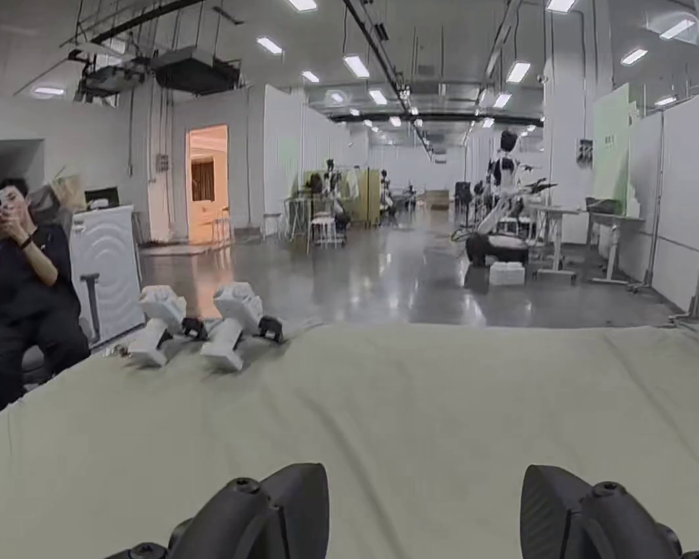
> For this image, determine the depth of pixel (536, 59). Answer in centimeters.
That's 556.6 cm.
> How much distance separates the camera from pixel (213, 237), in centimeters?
It's 694.5 cm away.
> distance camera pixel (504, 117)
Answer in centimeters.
Close to 637.6 cm.
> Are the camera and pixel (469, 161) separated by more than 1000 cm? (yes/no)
No
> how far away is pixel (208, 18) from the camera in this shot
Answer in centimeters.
The depth is 565.3 cm.
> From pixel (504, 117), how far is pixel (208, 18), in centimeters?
Roughly 588.6 cm in a straight line.
